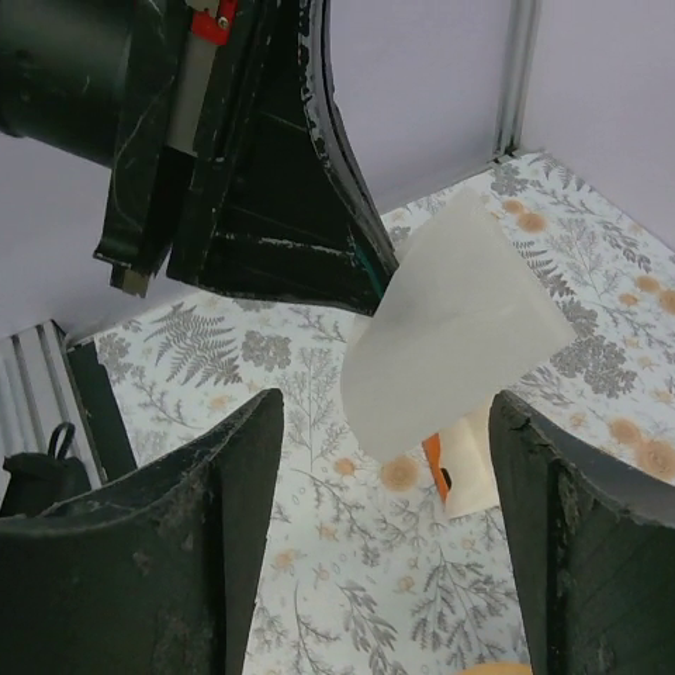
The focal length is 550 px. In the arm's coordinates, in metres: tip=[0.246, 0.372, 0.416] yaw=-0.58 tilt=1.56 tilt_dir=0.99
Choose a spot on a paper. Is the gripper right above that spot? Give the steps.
Paper: pixel (466, 319)
Where the gripper would land: (401, 656)
Error right in the picture ≈ 0.029 m
Error up in the picture ≈ 0.051 m
Picture right, in the arm's axes = (cos(yaw), sin(yaw)) = (cos(-0.58), sin(-0.58)) = (0.836, -0.548)
Picture up, in the arm's axes = (-sin(yaw), cos(yaw)) = (0.548, 0.836)
Move = error right × picture right + error up × picture up = 0.029 × (0.836, -0.548) + 0.051 × (0.548, 0.836) = (0.052, 0.027) m
Goal = tip + move = (0.246, 0.372) + (0.052, 0.027) = (0.298, 0.399) m
Length of the move = √(0.052² + 0.027²) = 0.059 m
Lined up (within 0.02 m)? 0.059 ≥ 0.02, so no
